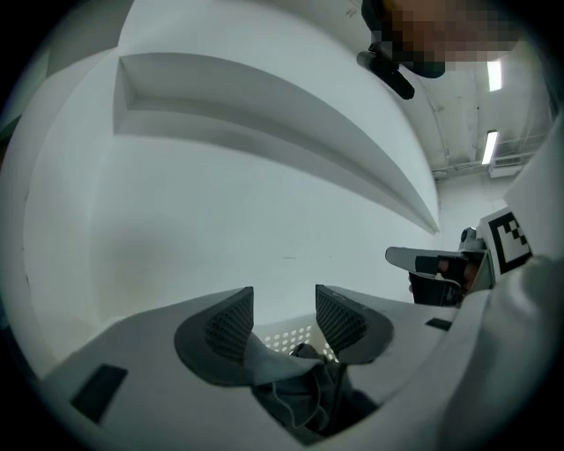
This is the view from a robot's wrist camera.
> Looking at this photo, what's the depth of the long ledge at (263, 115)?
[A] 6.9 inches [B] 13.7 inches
B
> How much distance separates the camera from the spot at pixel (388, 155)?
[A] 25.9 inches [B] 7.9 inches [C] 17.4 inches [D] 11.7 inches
C
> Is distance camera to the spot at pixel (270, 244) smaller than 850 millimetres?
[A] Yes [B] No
A
